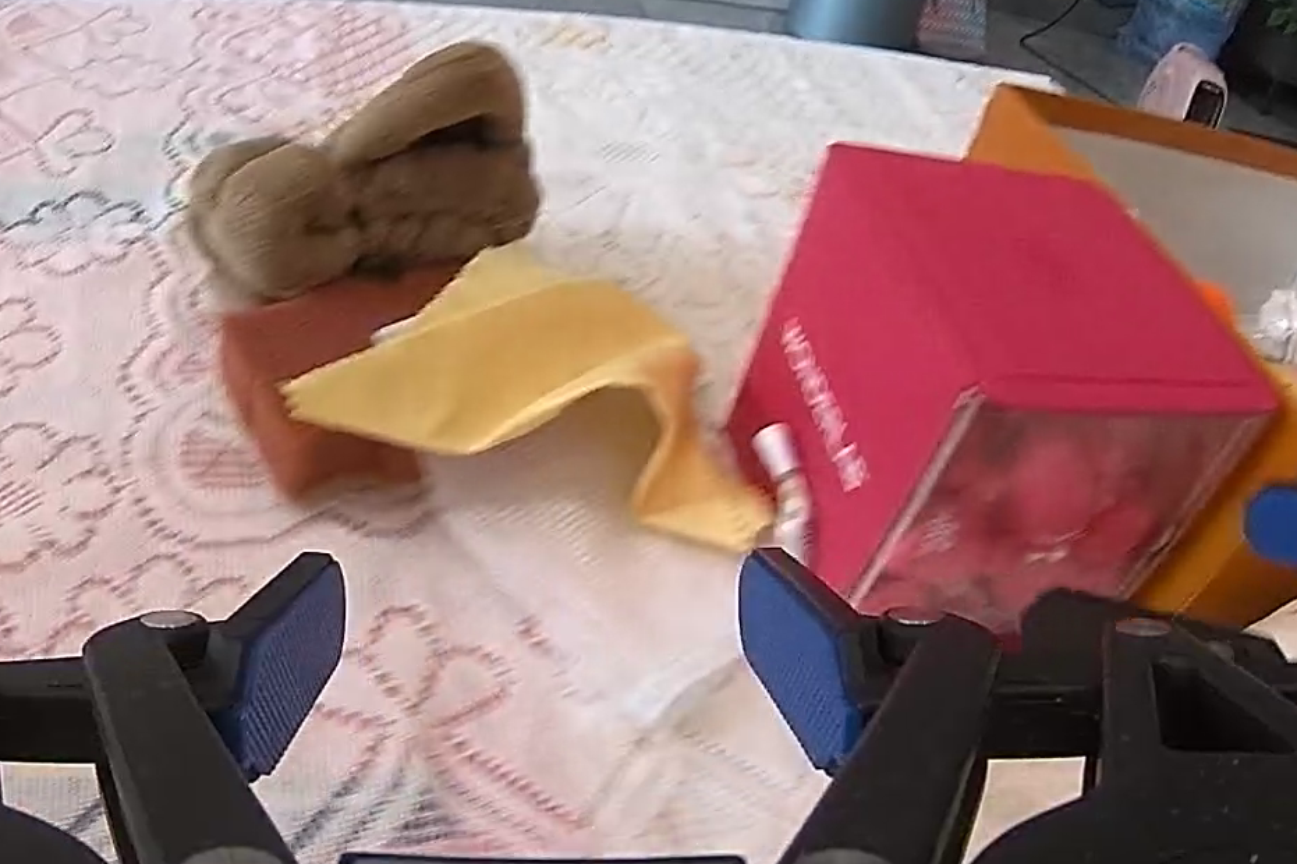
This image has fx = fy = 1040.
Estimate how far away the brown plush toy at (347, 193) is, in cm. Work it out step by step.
Real size ≈ 11.8 cm
Endpoints: (203, 248), (522, 128)
Apparent size = √((522 − 203)² + (248 − 128)²) = 341 px
Depth = focal length × real size / apparent size = 1040 × 11.8 / 341 = 36.0 cm
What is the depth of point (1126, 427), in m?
0.234
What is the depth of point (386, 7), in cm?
61.0
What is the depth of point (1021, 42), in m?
2.116
